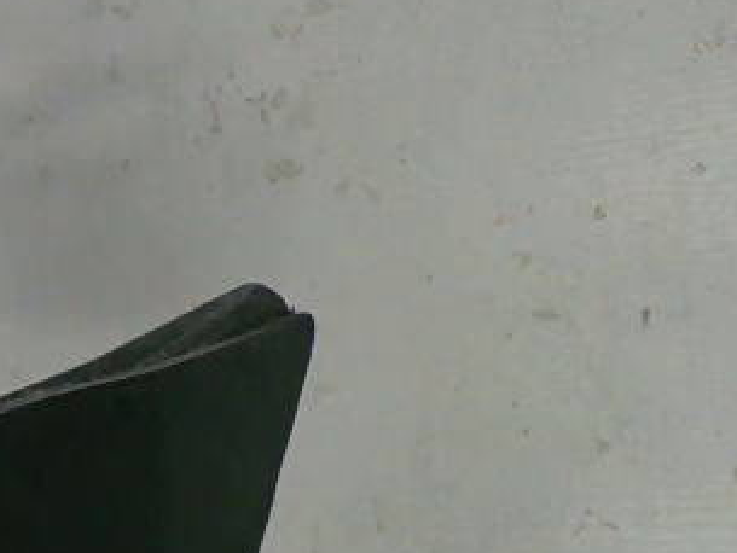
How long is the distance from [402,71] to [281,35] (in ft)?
0.23

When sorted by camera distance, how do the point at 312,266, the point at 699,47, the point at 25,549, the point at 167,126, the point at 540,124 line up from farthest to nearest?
the point at 167,126 → the point at 312,266 → the point at 540,124 → the point at 699,47 → the point at 25,549

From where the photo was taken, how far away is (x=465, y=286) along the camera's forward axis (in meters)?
0.43

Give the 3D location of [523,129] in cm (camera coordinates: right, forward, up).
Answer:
(6.1, 41.3, 5.8)

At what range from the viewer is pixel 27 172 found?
59.6 cm

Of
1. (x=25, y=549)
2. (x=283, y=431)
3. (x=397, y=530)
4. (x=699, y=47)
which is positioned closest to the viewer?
(x=25, y=549)

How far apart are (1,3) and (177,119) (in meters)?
0.15

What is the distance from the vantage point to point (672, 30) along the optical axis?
1.223 feet

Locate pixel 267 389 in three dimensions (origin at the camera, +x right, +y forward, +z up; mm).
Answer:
(-12, 143, -14)

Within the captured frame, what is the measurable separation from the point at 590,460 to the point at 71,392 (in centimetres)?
31.1

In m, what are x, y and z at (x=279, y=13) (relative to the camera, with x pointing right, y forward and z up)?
(-0.039, 0.492, 0.120)

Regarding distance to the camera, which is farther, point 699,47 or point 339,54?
point 339,54

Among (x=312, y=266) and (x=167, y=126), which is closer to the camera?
(x=312, y=266)

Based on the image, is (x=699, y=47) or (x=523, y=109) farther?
(x=523, y=109)

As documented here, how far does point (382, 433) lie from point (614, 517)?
0.11m

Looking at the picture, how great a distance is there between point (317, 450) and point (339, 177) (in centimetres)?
11.7

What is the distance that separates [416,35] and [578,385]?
162 millimetres

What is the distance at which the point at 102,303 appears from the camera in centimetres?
55.8

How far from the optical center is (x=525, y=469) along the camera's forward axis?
0.41m

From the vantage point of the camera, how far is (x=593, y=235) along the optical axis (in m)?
0.39

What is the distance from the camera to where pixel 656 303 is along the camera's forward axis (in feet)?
1.24

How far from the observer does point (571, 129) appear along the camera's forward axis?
0.40 m

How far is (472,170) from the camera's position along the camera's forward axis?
0.43 metres
